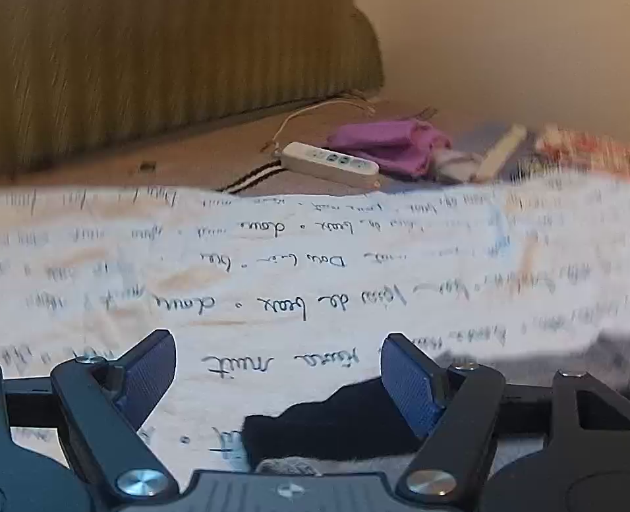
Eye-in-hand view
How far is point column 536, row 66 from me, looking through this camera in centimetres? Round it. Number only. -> 175
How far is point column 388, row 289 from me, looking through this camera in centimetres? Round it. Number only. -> 41
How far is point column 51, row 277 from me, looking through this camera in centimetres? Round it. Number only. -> 36
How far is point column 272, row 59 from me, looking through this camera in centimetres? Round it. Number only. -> 129
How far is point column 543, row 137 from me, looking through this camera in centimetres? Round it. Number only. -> 118
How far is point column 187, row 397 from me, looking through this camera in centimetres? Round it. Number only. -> 27
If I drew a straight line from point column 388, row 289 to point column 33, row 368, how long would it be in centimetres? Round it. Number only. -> 28
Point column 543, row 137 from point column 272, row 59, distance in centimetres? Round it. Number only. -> 77
